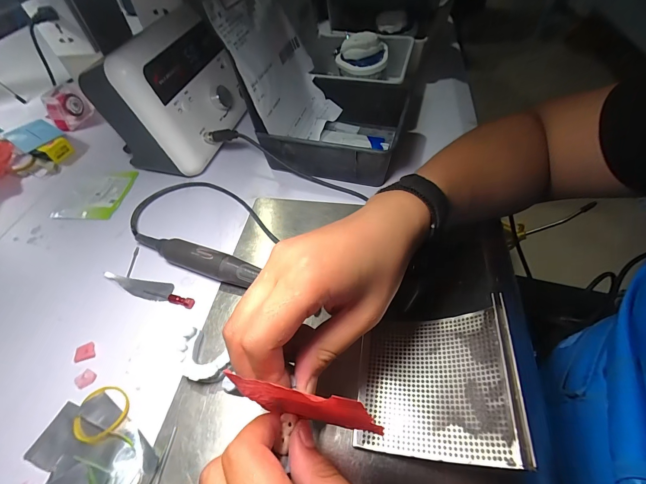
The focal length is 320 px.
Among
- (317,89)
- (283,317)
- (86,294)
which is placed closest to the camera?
(283,317)

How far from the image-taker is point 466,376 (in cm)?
22.5

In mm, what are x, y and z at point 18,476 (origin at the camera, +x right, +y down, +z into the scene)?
(-226, 175, 235)

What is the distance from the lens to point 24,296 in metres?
0.33

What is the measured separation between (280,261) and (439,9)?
2.341 feet

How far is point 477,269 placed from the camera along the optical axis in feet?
1.04

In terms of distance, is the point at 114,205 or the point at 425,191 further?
the point at 114,205

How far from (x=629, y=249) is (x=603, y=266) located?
0.245ft

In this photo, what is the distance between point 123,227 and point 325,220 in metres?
0.25

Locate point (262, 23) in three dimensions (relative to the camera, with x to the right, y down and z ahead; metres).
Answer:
(-0.071, -0.255, 0.367)

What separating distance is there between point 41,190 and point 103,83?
21.2 cm

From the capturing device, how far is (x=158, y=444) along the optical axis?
0.797 ft

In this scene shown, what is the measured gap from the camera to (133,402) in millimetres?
262

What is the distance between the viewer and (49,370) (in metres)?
0.29

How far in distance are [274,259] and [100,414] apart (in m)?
0.21

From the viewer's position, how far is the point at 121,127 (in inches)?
15.02

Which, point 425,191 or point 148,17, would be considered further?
point 148,17

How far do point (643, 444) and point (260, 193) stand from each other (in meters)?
0.41

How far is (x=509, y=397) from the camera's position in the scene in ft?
0.64

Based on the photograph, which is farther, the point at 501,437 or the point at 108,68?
the point at 108,68

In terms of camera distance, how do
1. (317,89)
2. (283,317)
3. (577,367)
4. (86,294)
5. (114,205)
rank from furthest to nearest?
(317,89) > (114,205) > (86,294) > (577,367) > (283,317)

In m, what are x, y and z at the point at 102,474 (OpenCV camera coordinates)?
(-0.160, 0.169, 0.229)

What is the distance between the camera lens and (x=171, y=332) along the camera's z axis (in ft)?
0.98
